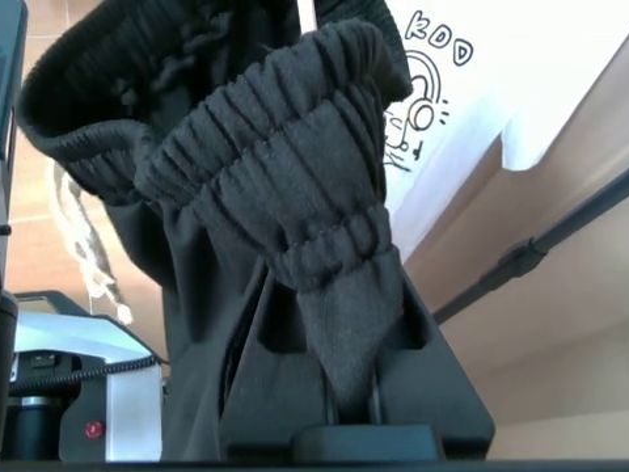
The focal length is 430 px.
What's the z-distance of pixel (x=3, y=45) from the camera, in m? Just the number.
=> 0.410
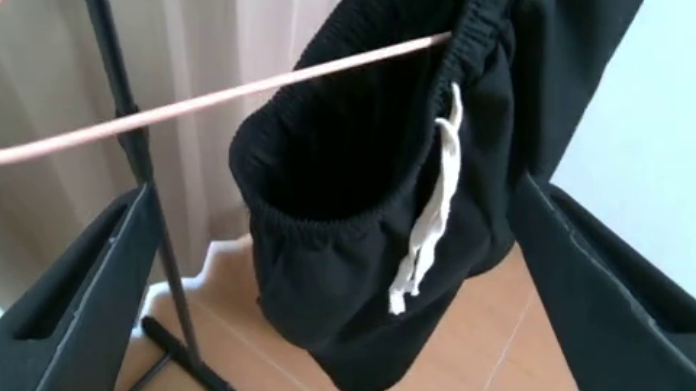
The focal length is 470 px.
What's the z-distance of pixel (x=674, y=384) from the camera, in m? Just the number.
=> 0.105
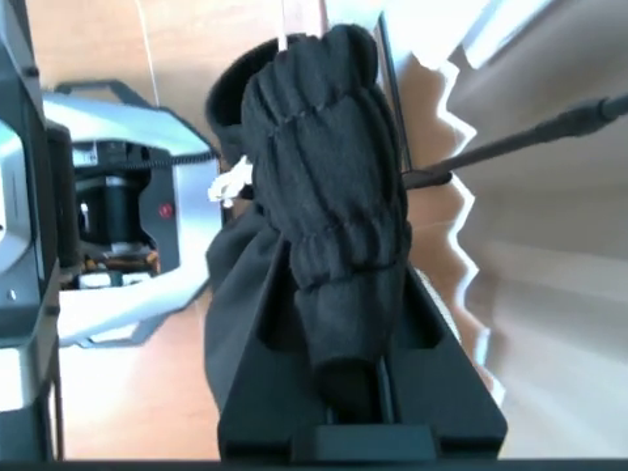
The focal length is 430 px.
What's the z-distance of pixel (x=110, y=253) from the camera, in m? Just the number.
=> 0.969
